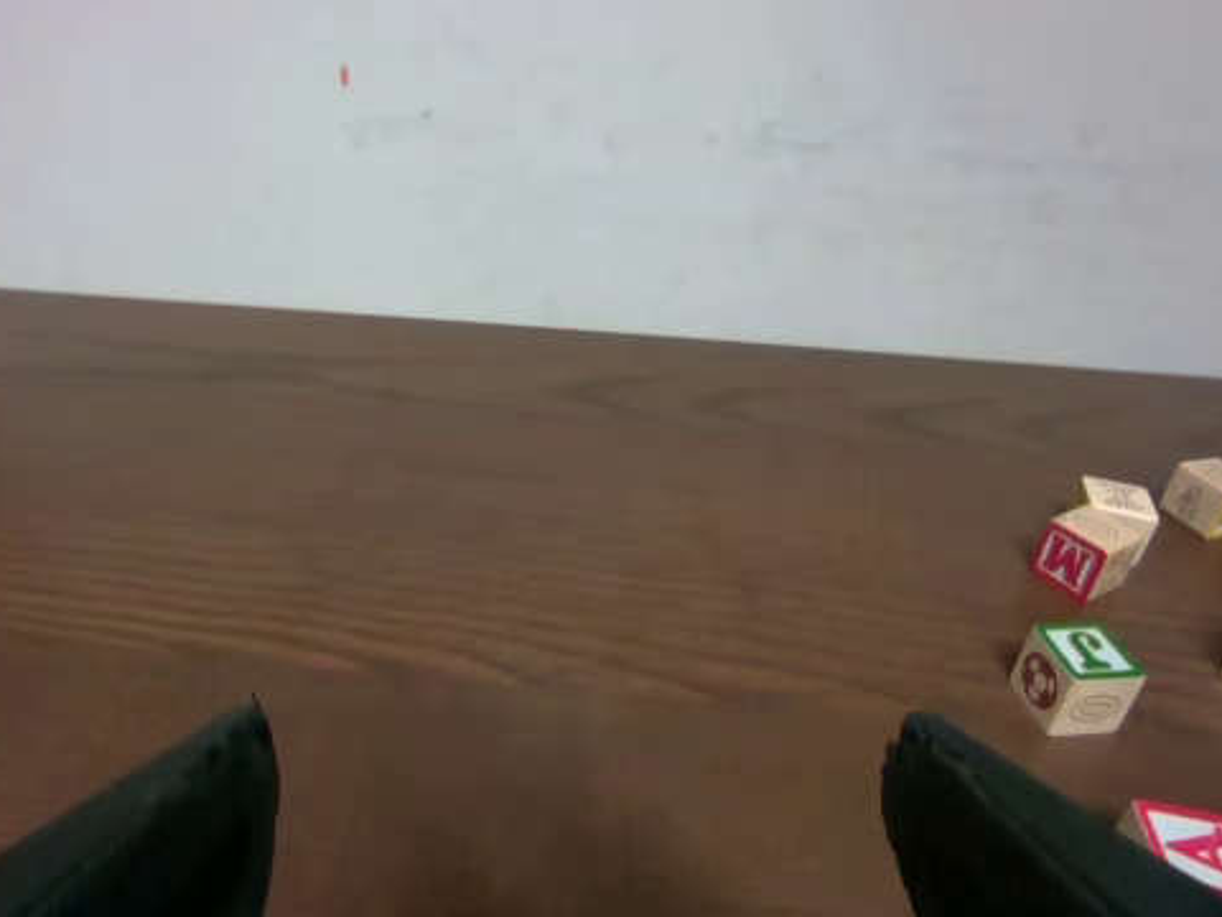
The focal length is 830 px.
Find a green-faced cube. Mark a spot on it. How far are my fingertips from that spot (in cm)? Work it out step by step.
Where the fingertips would meet: at (574, 753), depth ≈ 9.5 cm
Green-faced cube: at (1080, 678), depth ≈ 29.4 cm
Forward = object depth - fingertip depth = 29.4 - 9.5 = 19.9 cm
Right of the fingertips ≈ 17.9 cm
Down from the fingertips ≈ 4.4 cm
Total distance = √(forward² + right² + down²) = √(19.9² + 17.9² + 4.4²) = 27.1 cm
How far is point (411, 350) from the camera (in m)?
0.570
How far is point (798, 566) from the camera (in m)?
0.389
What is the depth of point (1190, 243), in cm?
55.1
